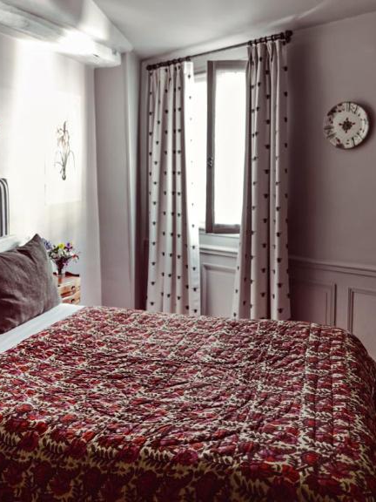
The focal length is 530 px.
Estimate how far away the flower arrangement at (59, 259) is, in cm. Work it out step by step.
Opposite edges: (45, 241), (61, 279)
Real size ≈ 30.7 cm
Size in the image = √((61 − 45)² + (279 − 241)²) = 41 px
Depth = focal length × real size ÷ size in the image = 530 × 30.7 ÷ 41 = 396.9 cm
